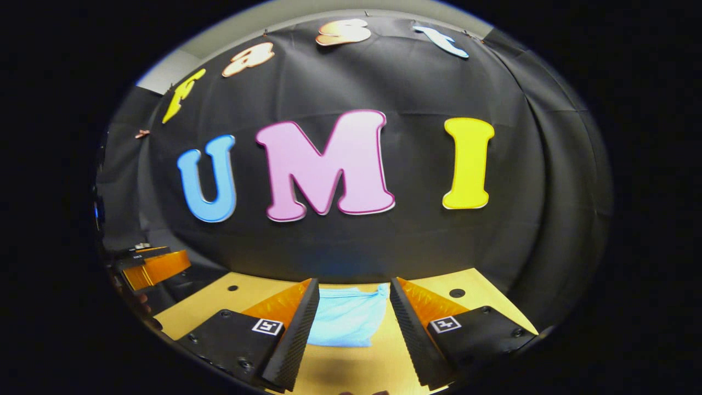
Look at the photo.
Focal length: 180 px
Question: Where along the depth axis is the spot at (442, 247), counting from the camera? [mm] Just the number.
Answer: 501

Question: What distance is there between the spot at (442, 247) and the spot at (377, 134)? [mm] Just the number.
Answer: 444

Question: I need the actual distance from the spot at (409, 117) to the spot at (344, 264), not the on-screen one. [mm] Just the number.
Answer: 536

